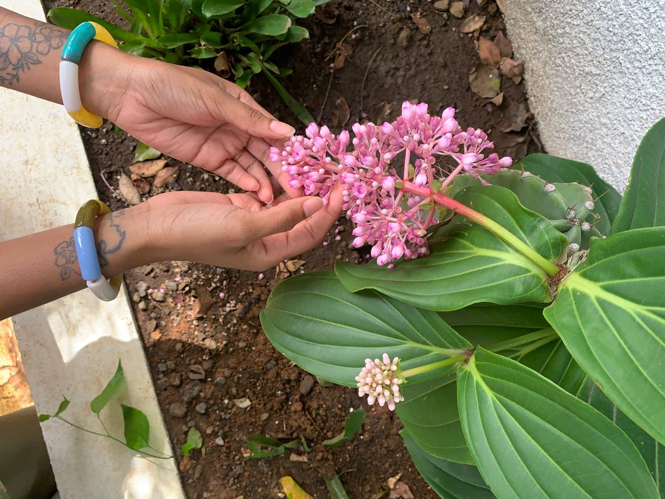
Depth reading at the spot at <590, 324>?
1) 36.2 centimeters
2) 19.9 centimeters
1
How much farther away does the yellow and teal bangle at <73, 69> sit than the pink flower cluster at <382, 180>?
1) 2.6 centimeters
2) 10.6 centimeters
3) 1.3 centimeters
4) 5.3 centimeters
2
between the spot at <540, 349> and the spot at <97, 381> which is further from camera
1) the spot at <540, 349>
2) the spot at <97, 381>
2
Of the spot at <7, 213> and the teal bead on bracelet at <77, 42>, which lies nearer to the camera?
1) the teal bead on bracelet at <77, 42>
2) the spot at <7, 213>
1
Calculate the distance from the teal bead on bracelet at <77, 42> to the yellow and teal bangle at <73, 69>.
2.3 centimeters
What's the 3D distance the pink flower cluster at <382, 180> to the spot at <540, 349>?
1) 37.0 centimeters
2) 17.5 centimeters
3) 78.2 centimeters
2
